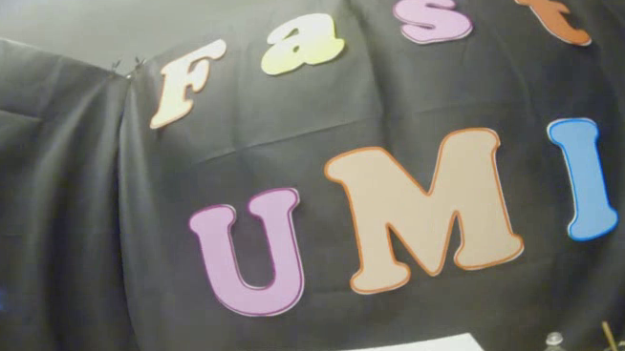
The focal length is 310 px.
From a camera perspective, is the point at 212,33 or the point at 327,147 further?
the point at 212,33

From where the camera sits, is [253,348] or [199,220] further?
[199,220]

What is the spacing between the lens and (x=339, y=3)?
756 millimetres

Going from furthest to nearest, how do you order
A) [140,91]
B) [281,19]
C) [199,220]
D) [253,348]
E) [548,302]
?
[140,91]
[281,19]
[199,220]
[253,348]
[548,302]

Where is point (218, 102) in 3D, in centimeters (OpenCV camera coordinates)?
(-25.2, -22.9, 78.2)

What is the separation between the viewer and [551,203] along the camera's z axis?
0.485 metres

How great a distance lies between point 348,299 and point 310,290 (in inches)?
3.30

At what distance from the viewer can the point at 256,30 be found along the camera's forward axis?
82.2cm

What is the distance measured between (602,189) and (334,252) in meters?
0.627

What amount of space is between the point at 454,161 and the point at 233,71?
625 mm

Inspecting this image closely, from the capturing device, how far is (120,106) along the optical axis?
94.8 cm

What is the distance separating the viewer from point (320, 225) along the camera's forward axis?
614 millimetres

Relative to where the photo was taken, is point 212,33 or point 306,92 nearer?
point 306,92

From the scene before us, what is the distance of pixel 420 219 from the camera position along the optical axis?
1.821 feet

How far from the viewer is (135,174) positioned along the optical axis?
83.5 cm

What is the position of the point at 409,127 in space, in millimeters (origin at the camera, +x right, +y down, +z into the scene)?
(194, -118, 603)

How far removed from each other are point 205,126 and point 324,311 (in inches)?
23.40

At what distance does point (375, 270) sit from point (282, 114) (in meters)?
0.441

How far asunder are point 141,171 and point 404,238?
29.85 inches

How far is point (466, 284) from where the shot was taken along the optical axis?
19.80 inches

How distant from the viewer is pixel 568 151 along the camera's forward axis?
0.491 meters

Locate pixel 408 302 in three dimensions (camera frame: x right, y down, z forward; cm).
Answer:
(18.7, 27.8, 52.8)

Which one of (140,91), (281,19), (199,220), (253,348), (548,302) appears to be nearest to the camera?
(548,302)
